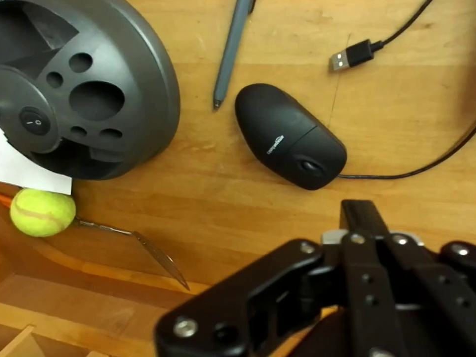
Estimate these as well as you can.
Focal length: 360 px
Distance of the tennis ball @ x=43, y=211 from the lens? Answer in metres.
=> Looks like 0.408 metres.
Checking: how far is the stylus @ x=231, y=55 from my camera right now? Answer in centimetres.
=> Somewhere near 28.9 centimetres.
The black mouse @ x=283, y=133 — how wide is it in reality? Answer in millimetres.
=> Probably around 58 millimetres.
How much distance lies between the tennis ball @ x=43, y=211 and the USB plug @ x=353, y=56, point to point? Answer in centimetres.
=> Straight line: 37.5 centimetres.
